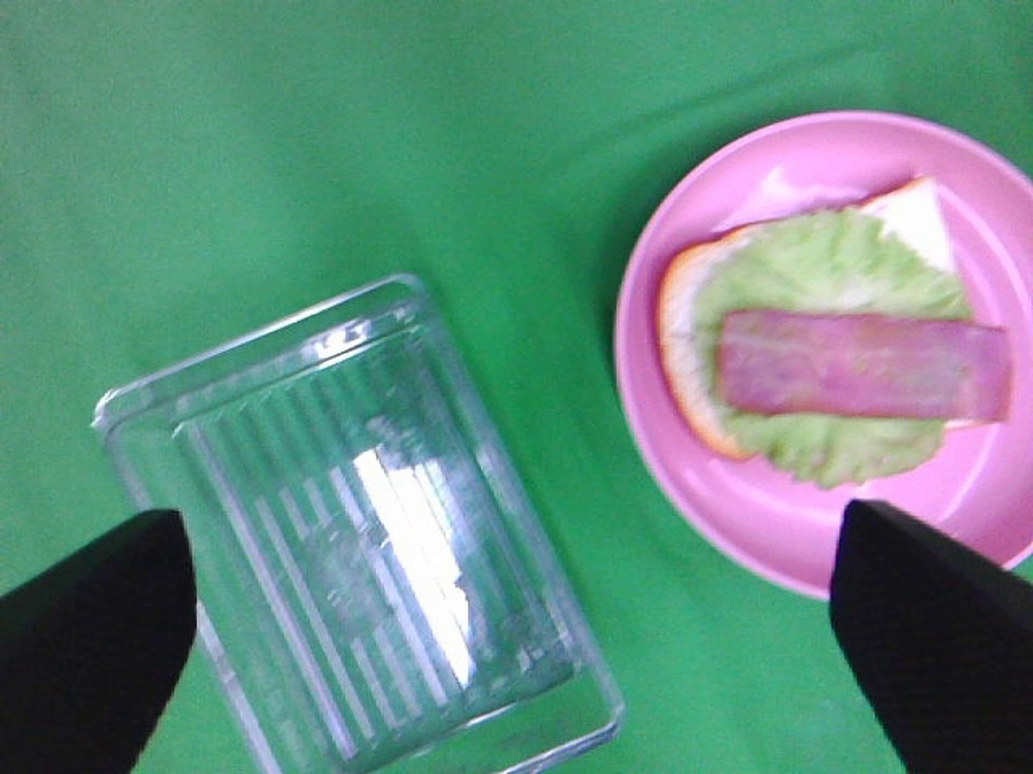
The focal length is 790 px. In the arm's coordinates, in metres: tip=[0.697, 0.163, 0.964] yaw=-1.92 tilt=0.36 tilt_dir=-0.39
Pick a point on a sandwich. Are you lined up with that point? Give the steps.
Sandwich: at (812, 329)
Spot straight below the gripper: (492, 419)
Gap right in the image ≈ 0.130 m
Gap up in the image ≈ 0.042 m
Image right, in the arm's axes = (cos(yaw), sin(yaw)) = (cos(-1.92), sin(-1.92)) = (-0.342, -0.940)
Image up, in the arm's axes = (-sin(yaw), cos(yaw)) = (0.940, -0.342)
Move = gap right * image right + gap up * image up = 0.130 * (-0.342, -0.940) + 0.042 * (0.940, -0.342) = (-0.005, -0.137) m
Target = tip + move = (0.697, 0.163) + (-0.005, -0.137) = (0.692, 0.026) m
Length of the move = sqrt((-0.005)^2 + (-0.137)^2) = 0.137 m
Lined up (within 0.02 m)? 0.137 >= 0.02, so no
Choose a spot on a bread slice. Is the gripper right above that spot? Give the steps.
Bread slice: at (909, 210)
Spot straight below the gripper: (492, 419)
Gap right in the image ≈ 0.171 m
Gap up in the image ≈ 0.093 m
Image right, in the arm's axes = (cos(yaw), sin(yaw)) = (cos(-1.92), sin(-1.92)) = (-0.342, -0.940)
Image up, in the arm's axes = (-sin(yaw), cos(yaw)) = (0.940, -0.342)
Move = gap right * image right + gap up * image up = 0.171 * (-0.342, -0.940) + 0.093 * (0.940, -0.342) = (0.029, -0.193) m
Target = tip + move = (0.697, 0.163) + (0.029, -0.193) = (0.726, -0.030) m
Length of the move = sqrt(0.029^2 + (-0.193)^2) = 0.195 m
Lined up (within 0.02 m)? 0.195 >= 0.02, so no
